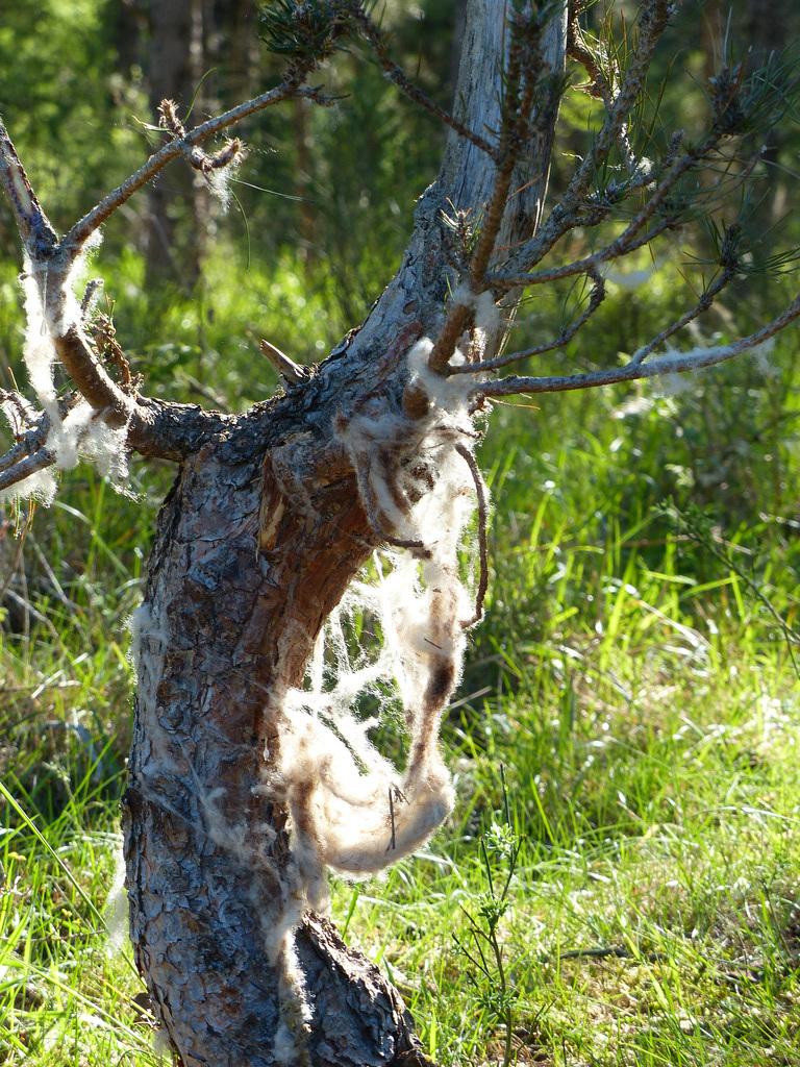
The tree branch at (181, 148) measures twelve millimetres across.
A gripper closing on the clump of fleece at (414, 647) needs an opening of about one hundred twenty millimetres.
The longest visible dimension of the thin dry stick at (481, 534) is one hundred forty-three millimetres.
